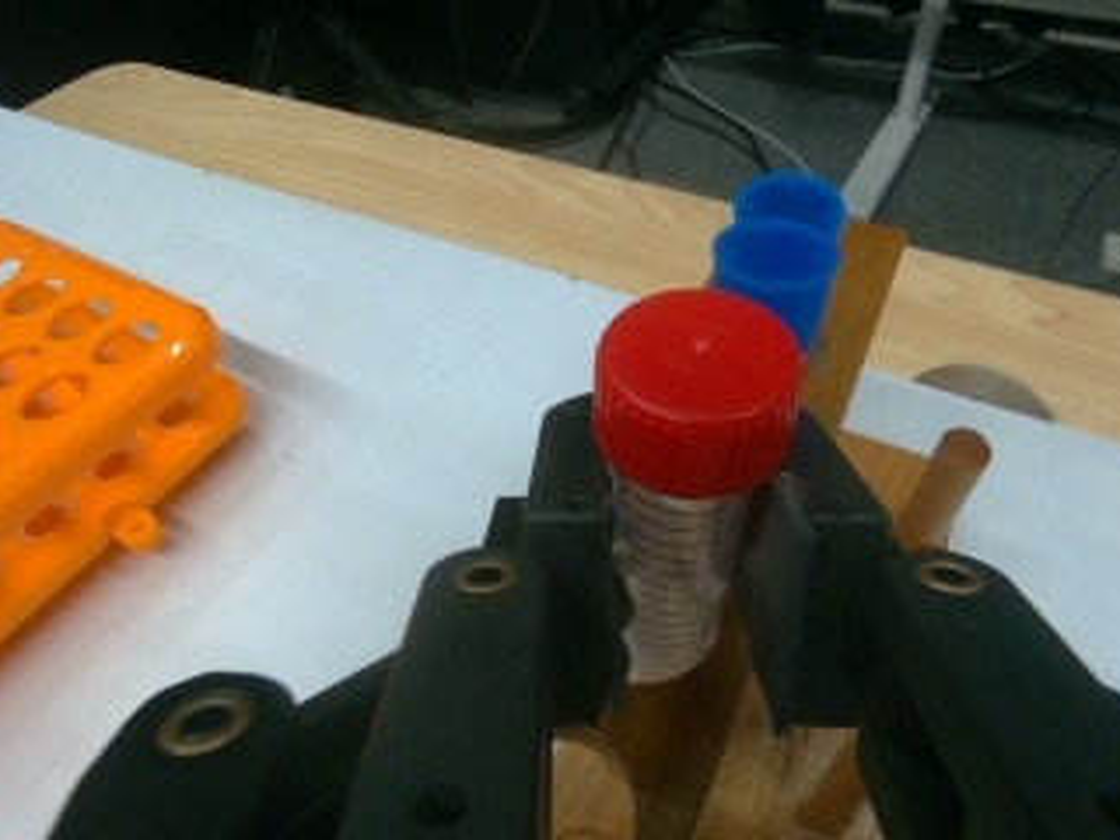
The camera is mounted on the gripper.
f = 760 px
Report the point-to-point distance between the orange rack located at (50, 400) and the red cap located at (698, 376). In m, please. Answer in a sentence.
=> Between the orange rack located at (50, 400) and the red cap located at (698, 376), the distance is 0.205 m.
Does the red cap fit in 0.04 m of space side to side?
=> Yep
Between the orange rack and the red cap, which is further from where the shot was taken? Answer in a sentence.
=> When the red cap and the orange rack are compared by camera distance, the farther is the orange rack.
